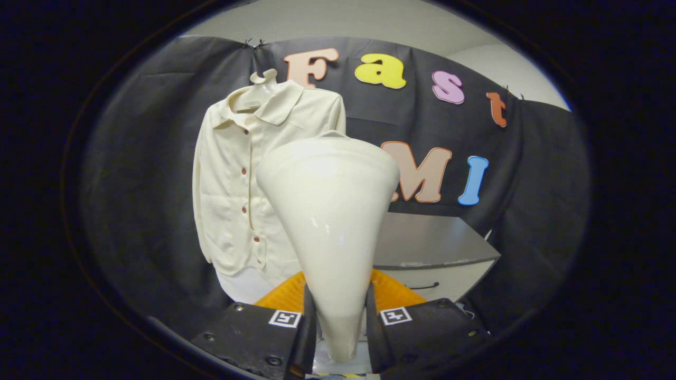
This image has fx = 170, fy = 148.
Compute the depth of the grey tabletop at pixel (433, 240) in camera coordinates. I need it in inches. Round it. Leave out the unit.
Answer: 16
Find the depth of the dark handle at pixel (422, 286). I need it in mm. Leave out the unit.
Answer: 328
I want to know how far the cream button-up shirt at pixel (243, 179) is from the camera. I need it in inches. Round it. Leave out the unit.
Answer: 12
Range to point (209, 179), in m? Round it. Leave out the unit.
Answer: 0.31
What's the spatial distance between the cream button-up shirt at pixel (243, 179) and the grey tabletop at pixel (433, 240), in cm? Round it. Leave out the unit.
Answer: 50
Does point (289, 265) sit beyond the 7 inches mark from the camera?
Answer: Yep.
